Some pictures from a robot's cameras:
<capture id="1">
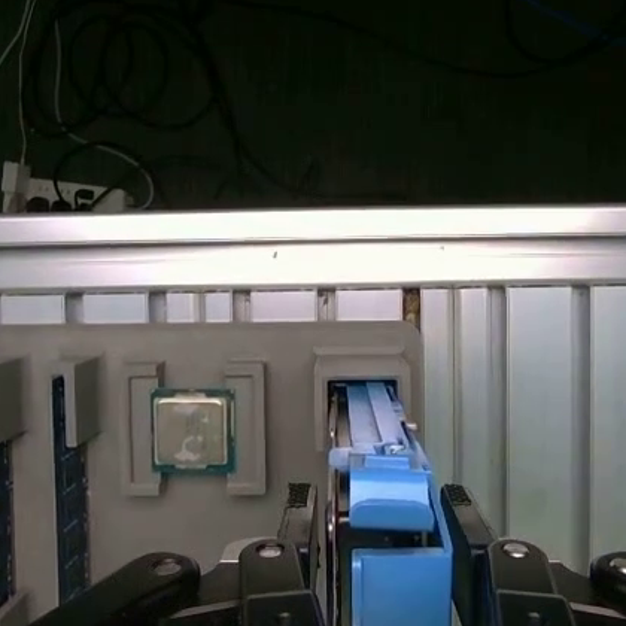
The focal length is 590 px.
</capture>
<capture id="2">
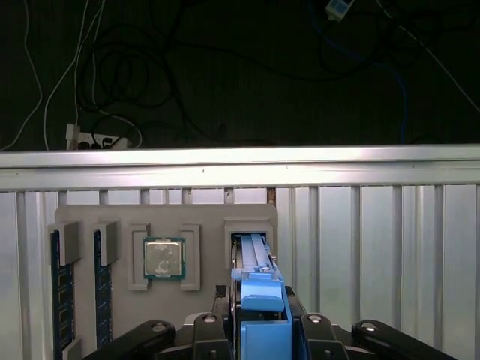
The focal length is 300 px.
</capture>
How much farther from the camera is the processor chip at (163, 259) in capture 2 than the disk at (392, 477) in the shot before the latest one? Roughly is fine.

5 inches.

